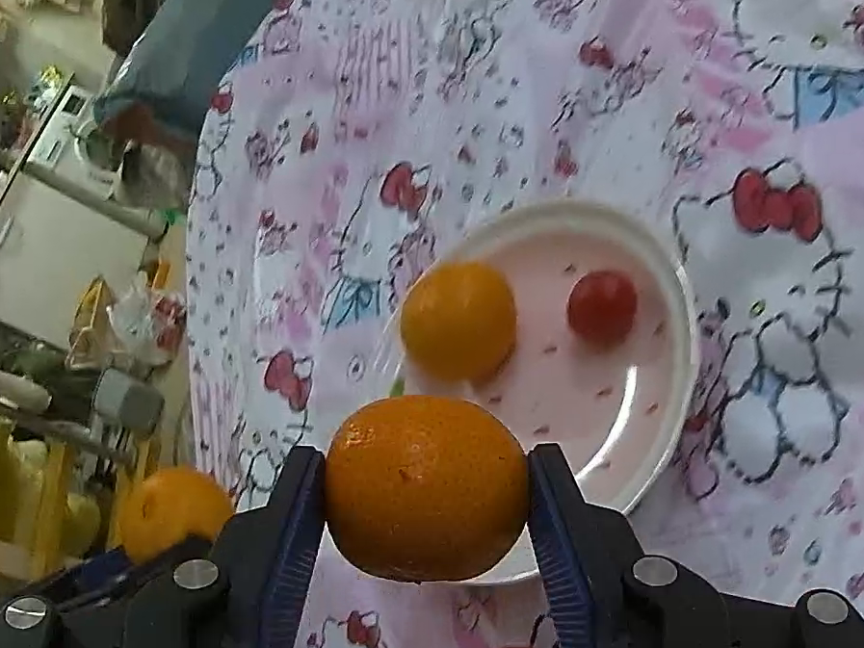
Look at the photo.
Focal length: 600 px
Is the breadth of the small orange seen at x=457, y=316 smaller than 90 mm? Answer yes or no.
yes
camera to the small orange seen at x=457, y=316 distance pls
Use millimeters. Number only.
295
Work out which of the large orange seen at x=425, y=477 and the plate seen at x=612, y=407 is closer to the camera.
large orange
